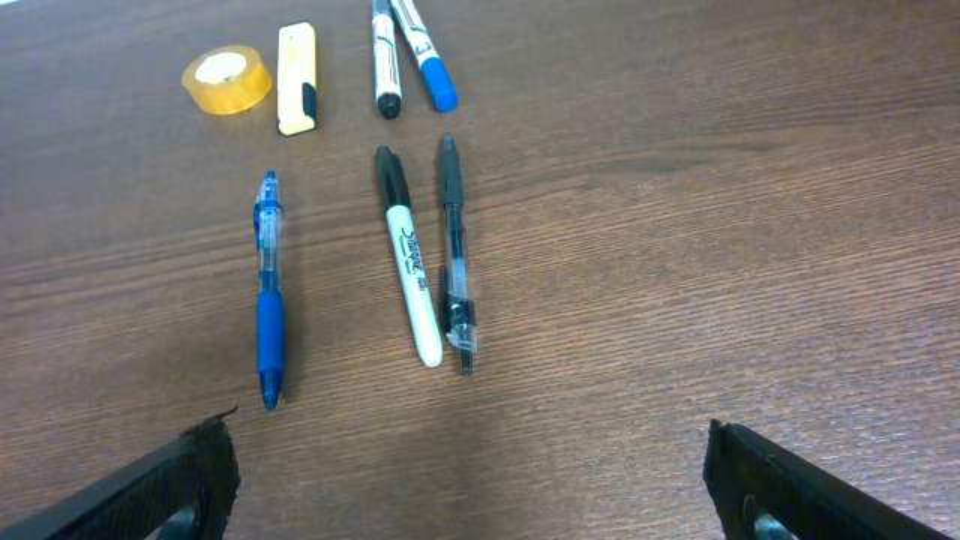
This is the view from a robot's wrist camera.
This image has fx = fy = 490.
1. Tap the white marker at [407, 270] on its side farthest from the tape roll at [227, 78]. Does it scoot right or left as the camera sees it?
left
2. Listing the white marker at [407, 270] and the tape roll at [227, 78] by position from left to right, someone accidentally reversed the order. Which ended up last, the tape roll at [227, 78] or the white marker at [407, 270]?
the tape roll
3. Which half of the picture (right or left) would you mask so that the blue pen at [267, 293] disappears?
left
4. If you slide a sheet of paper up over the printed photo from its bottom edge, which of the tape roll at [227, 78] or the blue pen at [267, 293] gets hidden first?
the blue pen
